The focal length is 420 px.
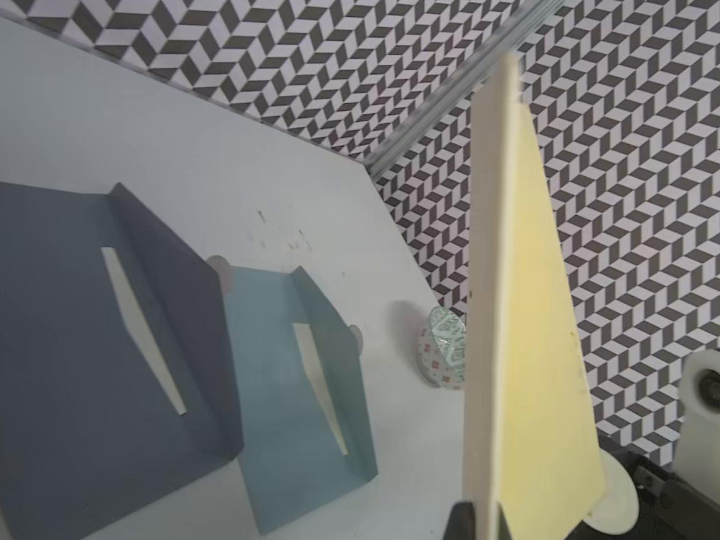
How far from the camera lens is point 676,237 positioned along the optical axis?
55.1cm

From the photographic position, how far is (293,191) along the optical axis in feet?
2.002

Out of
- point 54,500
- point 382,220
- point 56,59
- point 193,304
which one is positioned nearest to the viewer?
point 54,500

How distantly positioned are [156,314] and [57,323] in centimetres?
5.8

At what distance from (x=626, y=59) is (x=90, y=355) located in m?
0.762

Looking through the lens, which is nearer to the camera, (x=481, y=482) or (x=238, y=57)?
(x=481, y=482)

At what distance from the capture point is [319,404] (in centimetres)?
41.6

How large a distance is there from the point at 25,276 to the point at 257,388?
16.6 cm

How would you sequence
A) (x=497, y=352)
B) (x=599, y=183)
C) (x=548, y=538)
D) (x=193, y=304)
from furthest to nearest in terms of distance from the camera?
1. (x=599, y=183)
2. (x=193, y=304)
3. (x=548, y=538)
4. (x=497, y=352)

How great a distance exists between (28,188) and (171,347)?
144 millimetres

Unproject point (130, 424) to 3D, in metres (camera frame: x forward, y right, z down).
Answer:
(0.307, -0.142, 0.094)

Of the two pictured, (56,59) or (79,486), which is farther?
(56,59)

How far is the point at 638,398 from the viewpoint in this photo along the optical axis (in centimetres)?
58.0

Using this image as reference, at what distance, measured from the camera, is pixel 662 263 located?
1.845 ft

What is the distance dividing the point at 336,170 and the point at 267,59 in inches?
7.92

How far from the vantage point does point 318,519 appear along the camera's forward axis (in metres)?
0.348

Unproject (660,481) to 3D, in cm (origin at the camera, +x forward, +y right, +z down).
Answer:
(19.9, 16.6, 11.1)

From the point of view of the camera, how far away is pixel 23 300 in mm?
314

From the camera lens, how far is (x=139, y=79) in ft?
1.734

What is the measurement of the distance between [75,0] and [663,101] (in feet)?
2.406

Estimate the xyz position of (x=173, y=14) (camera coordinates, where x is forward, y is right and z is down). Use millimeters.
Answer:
(500, -187, -252)

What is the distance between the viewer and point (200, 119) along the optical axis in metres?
0.563
